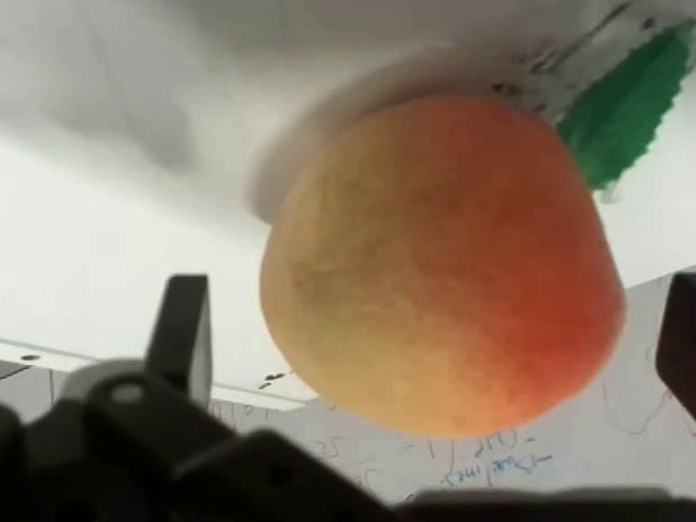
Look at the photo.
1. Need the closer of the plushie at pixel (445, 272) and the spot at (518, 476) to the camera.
The plushie at pixel (445, 272).
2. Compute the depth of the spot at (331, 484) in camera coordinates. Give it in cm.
8.6cm.
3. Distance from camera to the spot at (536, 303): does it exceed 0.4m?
Nope.
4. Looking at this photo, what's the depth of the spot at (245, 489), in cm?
8.5cm.
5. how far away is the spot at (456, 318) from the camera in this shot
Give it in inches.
6.8in.
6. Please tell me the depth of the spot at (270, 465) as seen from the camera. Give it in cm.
8.9cm.
